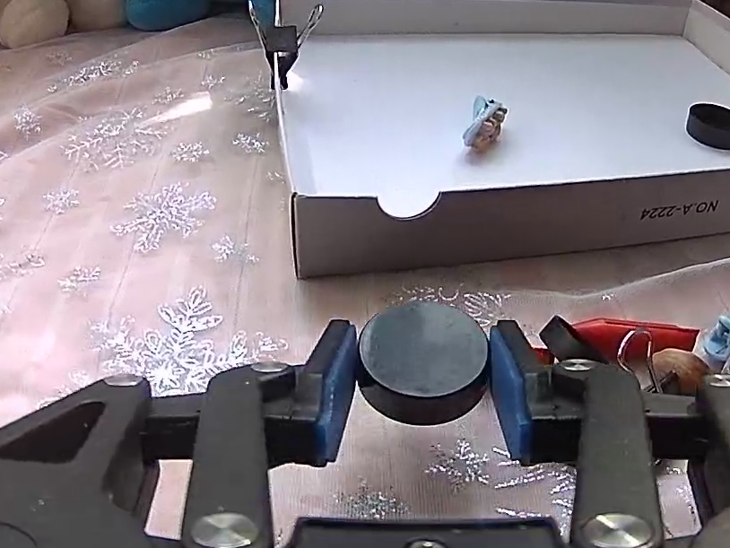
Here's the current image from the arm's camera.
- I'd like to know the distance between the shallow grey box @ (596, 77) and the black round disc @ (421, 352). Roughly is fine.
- 30 cm
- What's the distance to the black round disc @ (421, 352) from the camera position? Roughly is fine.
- 13 cm
